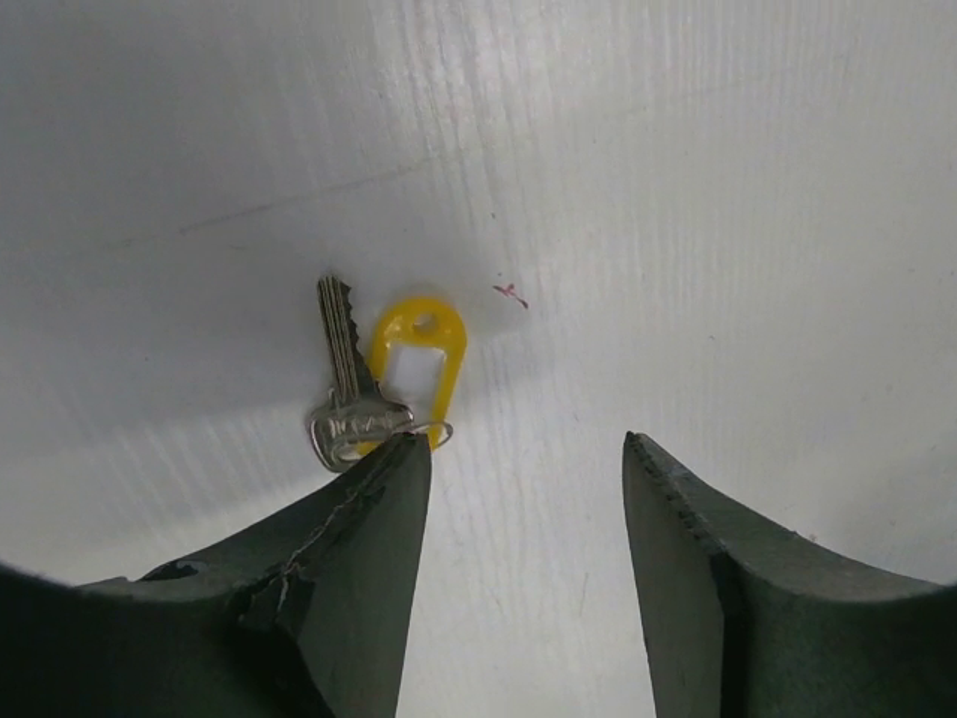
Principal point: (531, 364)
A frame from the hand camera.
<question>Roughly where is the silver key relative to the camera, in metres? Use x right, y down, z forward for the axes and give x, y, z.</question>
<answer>(-0.043, 0.014, 0.163)</answer>
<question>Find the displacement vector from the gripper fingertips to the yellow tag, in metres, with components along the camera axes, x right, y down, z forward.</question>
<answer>(-0.026, -0.025, 0.010)</answer>
